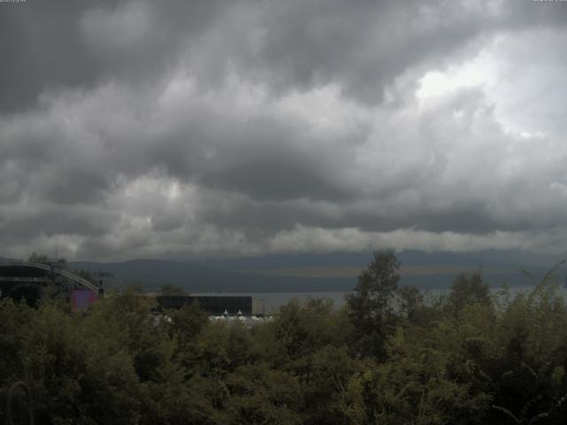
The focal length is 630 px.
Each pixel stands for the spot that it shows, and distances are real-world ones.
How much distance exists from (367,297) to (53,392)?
23.3m

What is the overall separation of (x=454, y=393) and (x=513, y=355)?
1672 mm

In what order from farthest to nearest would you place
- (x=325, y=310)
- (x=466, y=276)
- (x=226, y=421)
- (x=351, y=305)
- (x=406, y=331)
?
(x=466, y=276) > (x=351, y=305) > (x=325, y=310) > (x=406, y=331) > (x=226, y=421)

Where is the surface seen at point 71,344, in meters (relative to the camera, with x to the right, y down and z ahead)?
(-5.42, 3.39, 16.17)

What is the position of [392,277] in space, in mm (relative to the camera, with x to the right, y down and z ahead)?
(6349, 3779, 36719)

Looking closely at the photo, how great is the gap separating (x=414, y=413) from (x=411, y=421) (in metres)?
0.69

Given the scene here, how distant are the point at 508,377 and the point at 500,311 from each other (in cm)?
227

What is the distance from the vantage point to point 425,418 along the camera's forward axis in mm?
14336

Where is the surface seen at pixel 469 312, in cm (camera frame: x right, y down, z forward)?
(503, 269, 1706)

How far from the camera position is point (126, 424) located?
53.7 feet

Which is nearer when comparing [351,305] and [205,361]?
[205,361]

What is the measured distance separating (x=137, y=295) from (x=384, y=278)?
50.2ft

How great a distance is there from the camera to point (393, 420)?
14617 mm

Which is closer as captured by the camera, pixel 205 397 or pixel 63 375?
pixel 63 375

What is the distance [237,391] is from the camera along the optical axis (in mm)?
21453

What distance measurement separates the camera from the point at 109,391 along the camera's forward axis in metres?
16.0

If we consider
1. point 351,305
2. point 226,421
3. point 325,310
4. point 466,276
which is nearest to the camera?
point 226,421

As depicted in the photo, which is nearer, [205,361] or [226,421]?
[226,421]

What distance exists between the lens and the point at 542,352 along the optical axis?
48.5 feet

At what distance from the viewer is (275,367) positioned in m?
23.9

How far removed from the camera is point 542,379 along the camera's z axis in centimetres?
1441

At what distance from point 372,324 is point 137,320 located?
49.4 ft

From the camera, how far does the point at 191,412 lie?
19.6m
